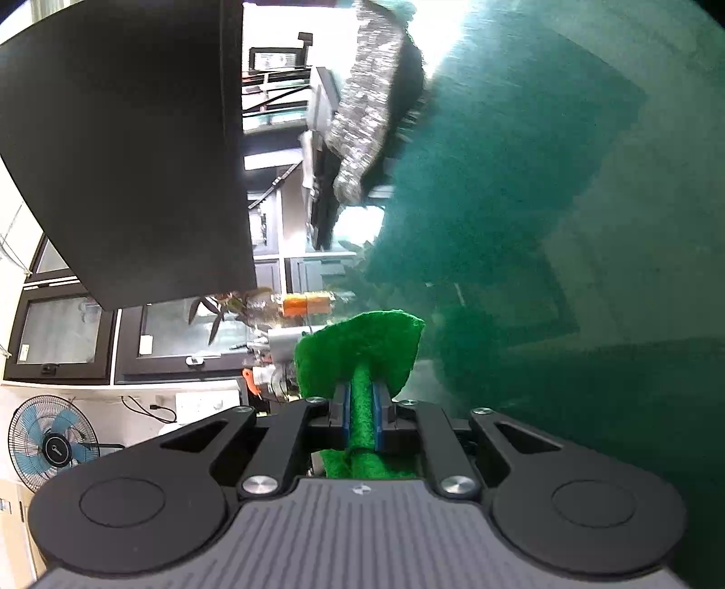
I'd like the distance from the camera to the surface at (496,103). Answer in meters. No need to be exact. Approx. 0.09 m
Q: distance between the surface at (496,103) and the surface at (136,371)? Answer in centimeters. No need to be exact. Approx. 149 cm
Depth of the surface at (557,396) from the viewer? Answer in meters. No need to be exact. Approx. 0.08 m
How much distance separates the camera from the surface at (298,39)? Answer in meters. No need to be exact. Approx. 2.55 m
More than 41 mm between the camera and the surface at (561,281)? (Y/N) Y
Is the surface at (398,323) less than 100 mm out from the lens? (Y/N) N
